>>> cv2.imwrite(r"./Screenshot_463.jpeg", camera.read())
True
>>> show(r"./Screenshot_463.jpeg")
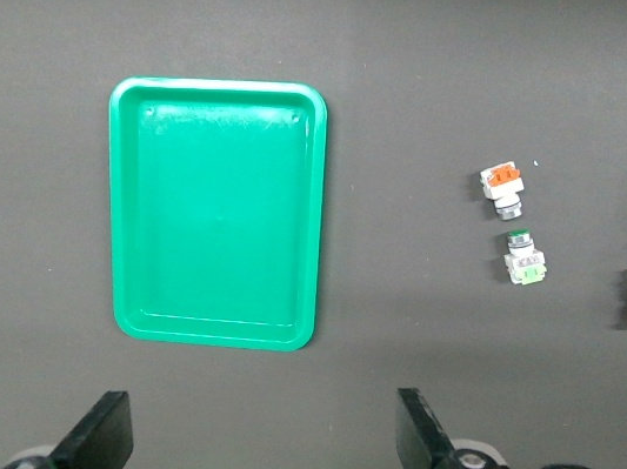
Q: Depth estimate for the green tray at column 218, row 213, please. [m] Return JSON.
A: {"estimate_m": 0.589}
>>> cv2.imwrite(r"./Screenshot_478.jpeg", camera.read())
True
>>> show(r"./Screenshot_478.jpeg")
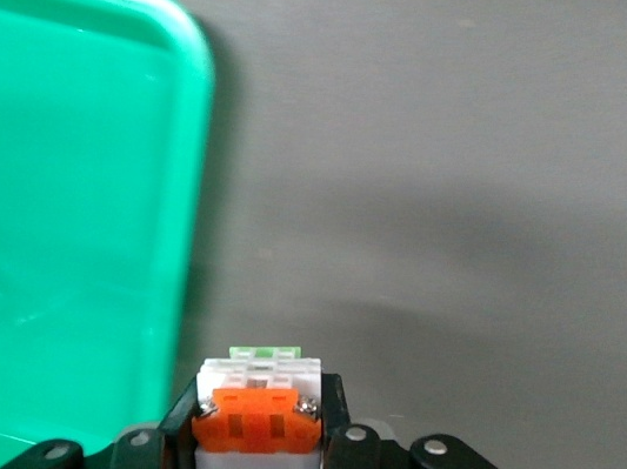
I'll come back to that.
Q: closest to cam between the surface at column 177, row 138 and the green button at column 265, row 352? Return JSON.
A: {"estimate": "green button at column 265, row 352"}
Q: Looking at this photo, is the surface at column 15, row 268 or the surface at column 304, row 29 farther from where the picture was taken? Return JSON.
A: {"estimate": "surface at column 15, row 268"}
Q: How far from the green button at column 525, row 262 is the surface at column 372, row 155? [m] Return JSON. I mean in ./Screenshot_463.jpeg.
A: {"estimate_m": 0.226}
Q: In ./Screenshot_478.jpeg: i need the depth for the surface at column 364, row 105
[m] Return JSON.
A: {"estimate_m": 0.235}
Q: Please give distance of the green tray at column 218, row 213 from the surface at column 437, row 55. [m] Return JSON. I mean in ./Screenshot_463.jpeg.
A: {"estimate_m": 0.328}
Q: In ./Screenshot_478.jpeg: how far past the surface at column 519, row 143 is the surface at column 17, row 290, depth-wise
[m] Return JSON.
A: {"estimate_m": 0.051}
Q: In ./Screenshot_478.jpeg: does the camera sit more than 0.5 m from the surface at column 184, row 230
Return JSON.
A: {"estimate": false}
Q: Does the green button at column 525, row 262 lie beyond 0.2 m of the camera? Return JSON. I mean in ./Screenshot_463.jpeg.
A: {"estimate": true}
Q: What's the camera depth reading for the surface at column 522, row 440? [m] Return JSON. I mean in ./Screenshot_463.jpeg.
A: {"estimate_m": 0.625}
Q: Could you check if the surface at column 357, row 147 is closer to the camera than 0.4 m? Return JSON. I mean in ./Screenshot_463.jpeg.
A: {"estimate": false}
